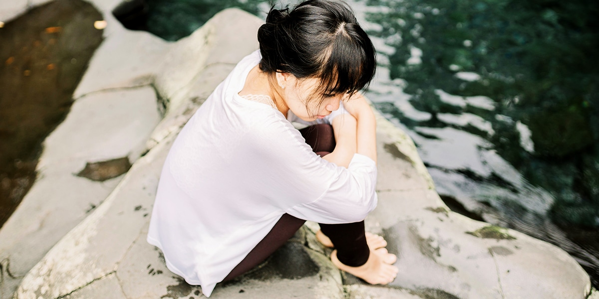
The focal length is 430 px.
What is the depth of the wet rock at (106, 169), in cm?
313.9
